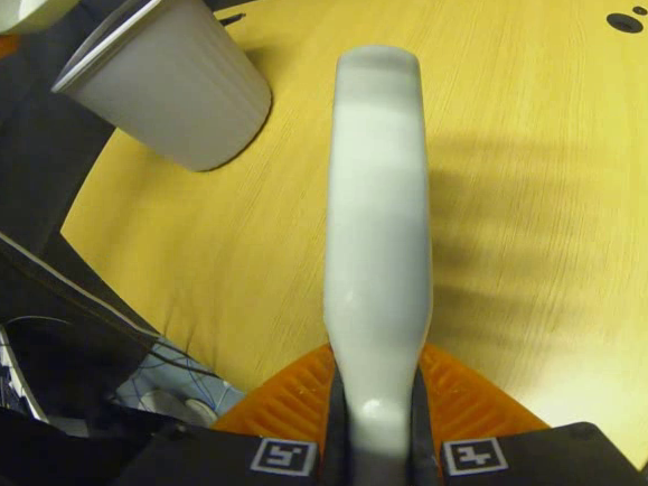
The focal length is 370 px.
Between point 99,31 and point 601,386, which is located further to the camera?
point 99,31

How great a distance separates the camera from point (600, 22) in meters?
0.254

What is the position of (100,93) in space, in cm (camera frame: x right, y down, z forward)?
(-23.3, -15.9, 28.1)

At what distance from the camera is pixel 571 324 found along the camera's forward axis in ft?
0.702

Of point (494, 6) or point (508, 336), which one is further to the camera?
point (494, 6)

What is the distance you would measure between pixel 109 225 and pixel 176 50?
15.23 inches

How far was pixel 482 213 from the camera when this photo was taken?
0.272 m

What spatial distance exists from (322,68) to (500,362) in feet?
1.412

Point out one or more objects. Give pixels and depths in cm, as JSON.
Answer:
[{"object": "wooden desktop", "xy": [550, 244], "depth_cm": 23.9}, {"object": "white garbage bin", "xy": [163, 87], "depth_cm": 31.0}]

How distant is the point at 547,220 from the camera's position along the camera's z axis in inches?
9.63

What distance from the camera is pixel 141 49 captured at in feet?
0.856

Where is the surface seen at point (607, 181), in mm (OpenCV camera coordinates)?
(232, -52, 225)

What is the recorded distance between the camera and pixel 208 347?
0.358m

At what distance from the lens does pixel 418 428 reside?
0.283 ft

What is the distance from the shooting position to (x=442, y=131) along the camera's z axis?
1.019 ft

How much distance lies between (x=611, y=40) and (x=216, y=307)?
0.562 m

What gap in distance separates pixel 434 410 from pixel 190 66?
1.246ft

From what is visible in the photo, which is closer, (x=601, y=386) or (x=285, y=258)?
(x=601, y=386)
